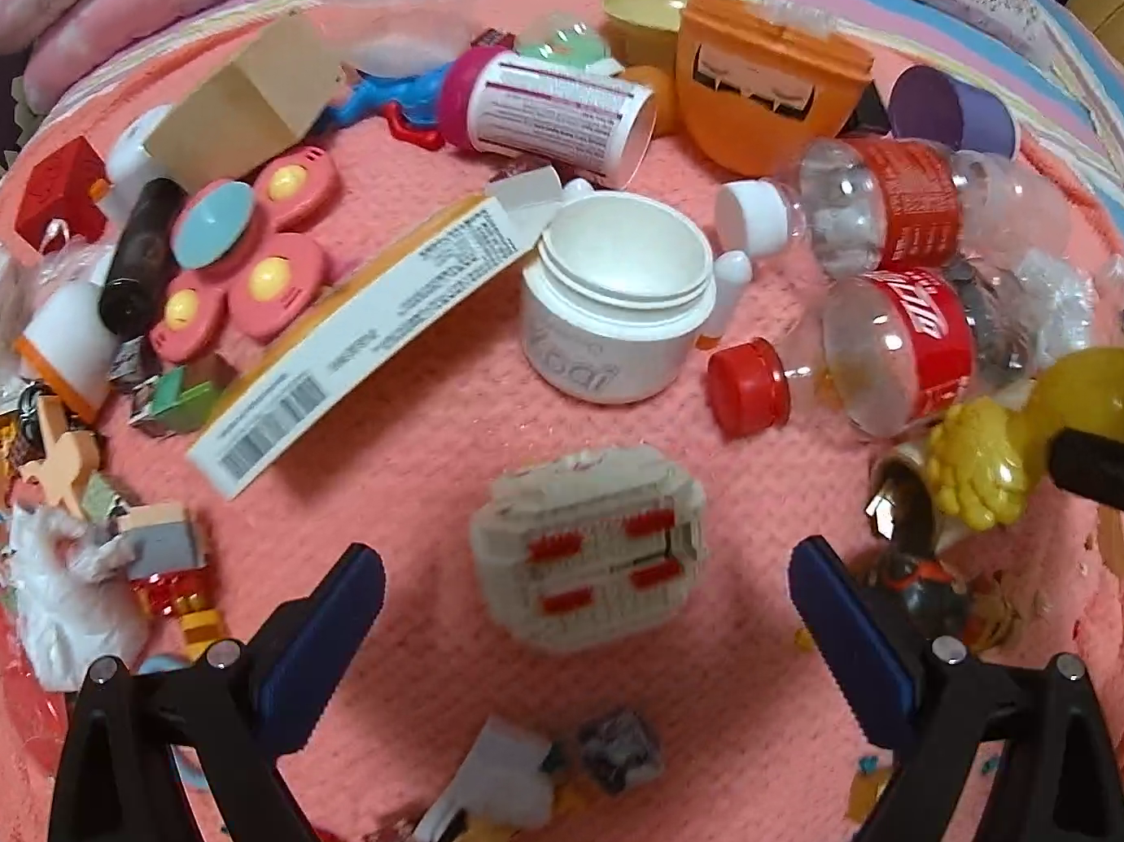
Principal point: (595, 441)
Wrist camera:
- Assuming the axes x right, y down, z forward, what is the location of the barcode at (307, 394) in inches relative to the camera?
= (-3.0, -0.2, 4.7)
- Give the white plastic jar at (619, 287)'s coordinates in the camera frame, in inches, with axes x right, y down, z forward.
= (0.3, -1.4, 5.6)
